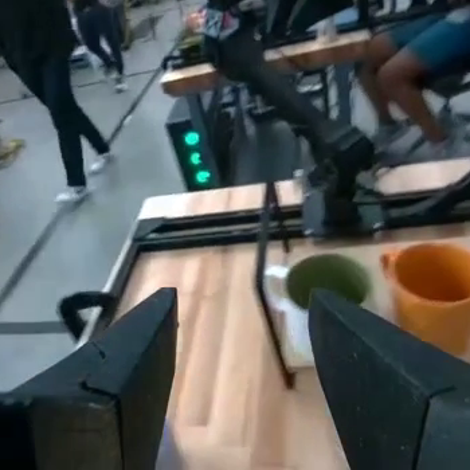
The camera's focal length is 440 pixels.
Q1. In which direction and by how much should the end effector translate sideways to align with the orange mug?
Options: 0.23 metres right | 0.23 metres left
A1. 0.23 metres right

